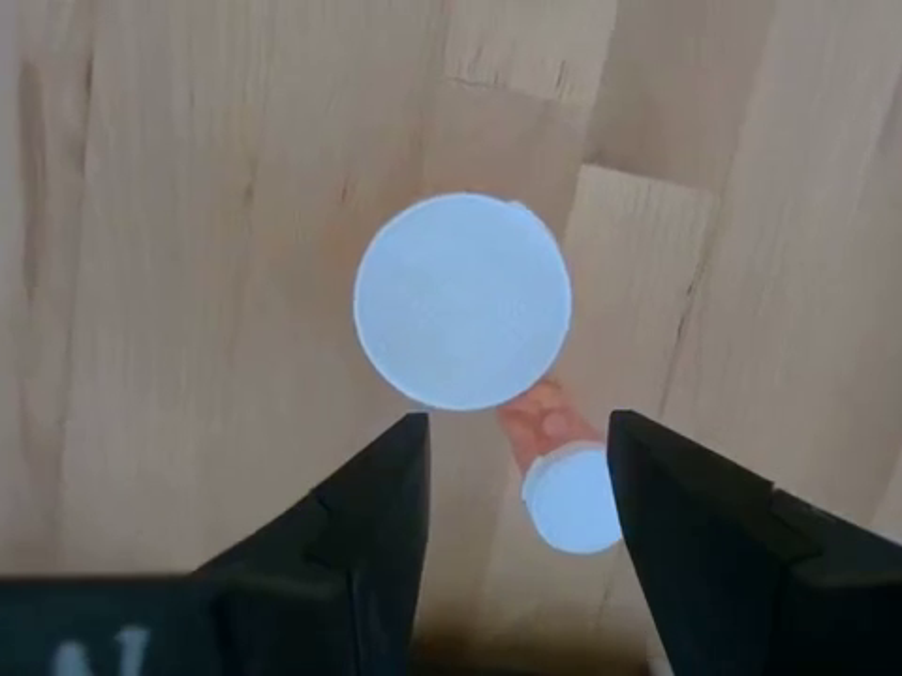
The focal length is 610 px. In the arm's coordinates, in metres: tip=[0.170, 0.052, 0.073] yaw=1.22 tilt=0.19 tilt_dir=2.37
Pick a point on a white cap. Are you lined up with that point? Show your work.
White cap: at (463, 282)
Going straight down, the gripper lands at: (510, 407)
Gap right in the picture ≈ -0.010 m
Gap up in the picture ≈ 0.026 m
Picture right, in the arm's axes = (cos(yaw), sin(yaw)) = (cos(1.22), sin(1.22)) = (0.344, 0.939)
Picture up, in the arm's axes = (-sin(yaw), cos(yaw)) = (-0.939, 0.344)
Move = gap right × picture right + gap up × picture up = -0.010 × (0.344, 0.939) + 0.026 × (-0.939, 0.344) = (-0.028, 0.000) m
Target = tip + move = (0.170, 0.052) + (-0.028, 0.000) = (0.142, 0.052) m
Length of the move = √((-0.028)² + 0.000²) = 0.028 m
Lined up (within 0.02 m)? 0.028 ≥ 0.02, so no
